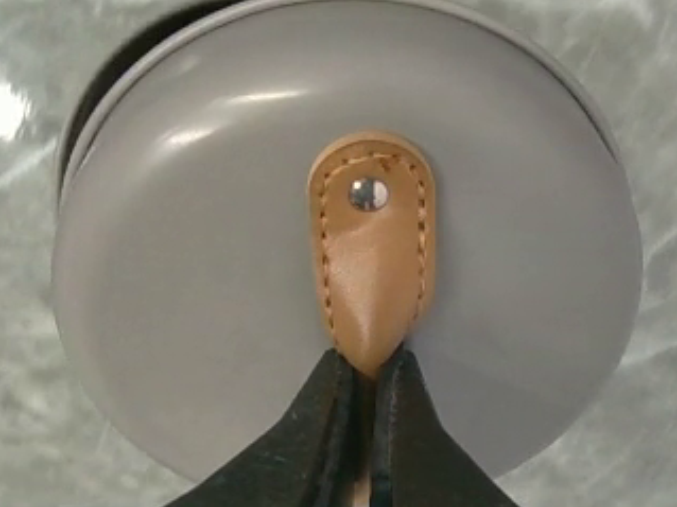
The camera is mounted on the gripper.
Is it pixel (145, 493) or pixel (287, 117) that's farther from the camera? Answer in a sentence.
Of pixel (145, 493) and pixel (287, 117), the one sitting further away is pixel (145, 493).
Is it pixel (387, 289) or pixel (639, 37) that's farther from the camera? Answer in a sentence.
Of pixel (387, 289) and pixel (639, 37), the one sitting further away is pixel (639, 37).
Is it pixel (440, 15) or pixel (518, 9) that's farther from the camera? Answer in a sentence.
Of pixel (440, 15) and pixel (518, 9), the one sitting further away is pixel (518, 9).
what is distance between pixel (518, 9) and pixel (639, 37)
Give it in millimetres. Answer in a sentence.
The direct distance between pixel (518, 9) and pixel (639, 37) works out to 54 millimeters.
